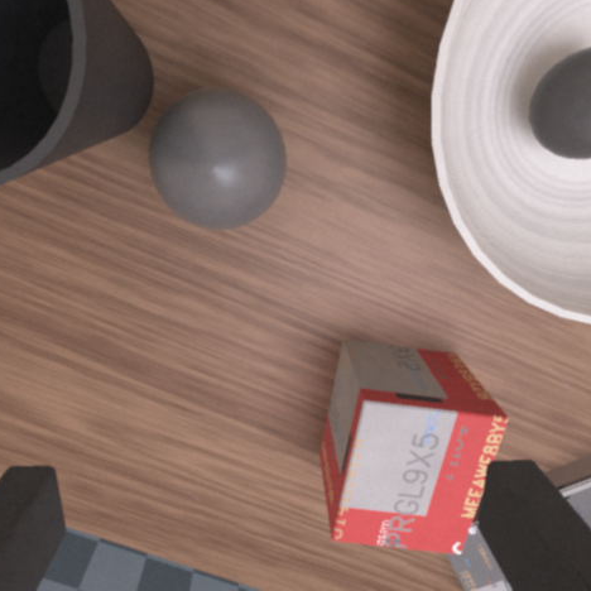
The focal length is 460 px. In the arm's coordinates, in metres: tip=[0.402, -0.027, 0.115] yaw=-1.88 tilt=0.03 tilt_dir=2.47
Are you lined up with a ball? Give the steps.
Ball: at (217, 158)
Where the gripper would land: (272, 278)
Error right in the image: about -0.019 m
Error up in the image: about 0.062 m
Image right, in the arm's axes = (cos(yaw), sin(yaw)) = (cos(-1.88), sin(-1.88)) = (-0.304, -0.953)
Image up, in the arm's axes = (-sin(yaw), cos(yaw)) = (0.953, -0.304)
Move = error right * image right + error up * image up = -0.019 * (-0.304, -0.953) + 0.062 * (0.953, -0.304) = (0.065, -0.001) m
Target = tip + move = (0.402, -0.027) + (0.065, -0.001) = (0.467, -0.028) m
Length of the move = sqrt(0.065^2 + (-0.001)^2) = 0.065 m
Lined up (within 0.02 m)? 0.065 >= 0.02, so no
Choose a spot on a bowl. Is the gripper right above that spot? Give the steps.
Bowl: at (537, 197)
Where the gripper would land: (272, 278)
Error right in the image: about 0.125 m
Error up in the image: about 0.041 m
Image right, in the arm's axes = (cos(yaw), sin(yaw)) = (cos(-1.88), sin(-1.88)) = (-0.304, -0.953)
Image up, in the arm's axes = (-sin(yaw), cos(yaw)) = (0.953, -0.304)
Move = error right * image right + error up * image up = 0.125 * (-0.304, -0.953) + 0.041 * (0.953, -0.304) = (0.001, -0.132) m
Target = tip + move = (0.402, -0.027) + (0.001, -0.132) = (0.403, -0.159) m
Length of the move = sqrt(0.001^2 + (-0.132)^2) = 0.132 m
Lined up (within 0.02 m)? 0.132 >= 0.02, so no
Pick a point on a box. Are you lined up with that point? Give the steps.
Box: at (407, 447)
Where the gripper would land: (272, 278)
Error right in the image: about 0.057 m
Error up in the image: about -0.058 m
Image right, in the arm's axes = (cos(yaw), sin(yaw)) = (cos(-1.88), sin(-1.88)) = (-0.304, -0.953)
Image up, in the arm's axes = (-sin(yaw), cos(yaw)) = (0.953, -0.304)
Move = error right * image right + error up * image up = 0.057 * (-0.304, -0.953) + (-0.058) * (0.953, -0.304) = (-0.073, -0.037) m
Target = tip + move = (0.402, -0.027) + (-0.073, -0.037) = (0.329, -0.064) m
Length of the move = sqrt((-0.073)^2 + (-0.037)^2) = 0.082 m
Lined up (within 0.02 m)? 0.082 >= 0.02, so no
